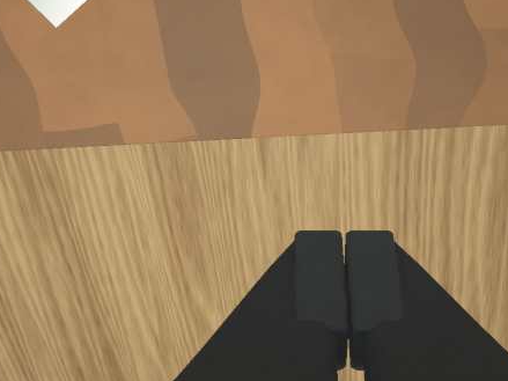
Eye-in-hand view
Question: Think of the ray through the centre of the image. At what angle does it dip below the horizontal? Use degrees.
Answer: approx. 56 degrees

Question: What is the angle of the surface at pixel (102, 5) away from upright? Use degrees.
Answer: approx. 90 degrees

